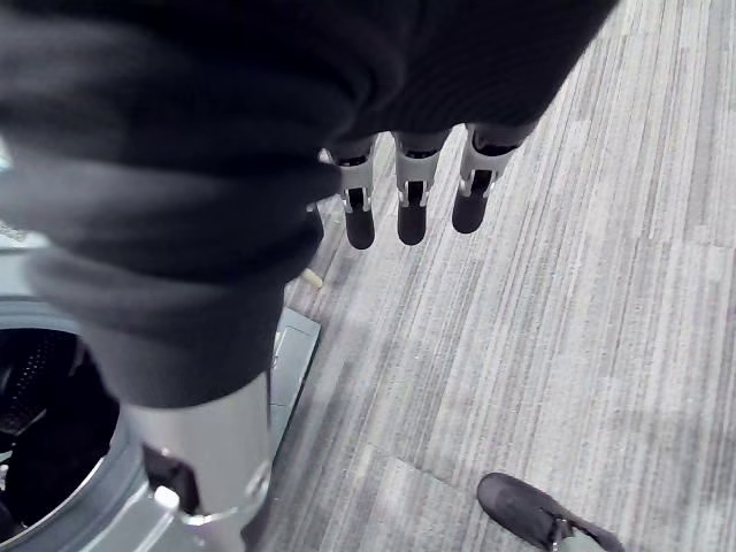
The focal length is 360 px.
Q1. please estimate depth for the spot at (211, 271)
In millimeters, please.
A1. 57 millimeters

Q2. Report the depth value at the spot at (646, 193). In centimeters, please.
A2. 56.8 centimeters

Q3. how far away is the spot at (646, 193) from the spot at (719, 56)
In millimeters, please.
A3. 290 millimeters

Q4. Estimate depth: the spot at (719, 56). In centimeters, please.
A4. 59.1 centimeters

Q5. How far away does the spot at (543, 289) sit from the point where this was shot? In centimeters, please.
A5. 58.4 centimeters

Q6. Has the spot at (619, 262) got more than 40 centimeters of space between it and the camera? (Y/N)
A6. Y

